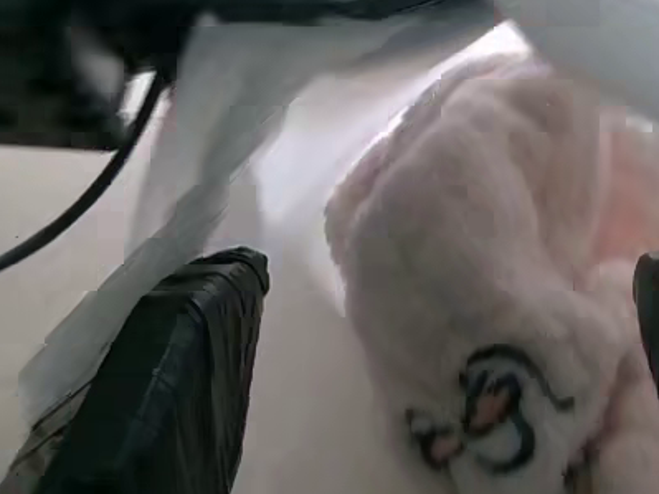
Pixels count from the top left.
Which of the towel at <494, 309> or the point at <266, 101> is the shorter distance from the camera? Answer: The point at <266, 101>
The point at <402, 14> or the point at <552, 450>: which one is farther away from the camera? Answer: The point at <552, 450>
The point at <73, 405> further away than the point at <179, 217>? (Y/N) Answer: N
What's the depth of the point at <271, 30> in this frame? Answer: 94 millimetres
Straight-line distance, the point at <301, 10> to the towel at <494, 309>? Answer: 63 millimetres
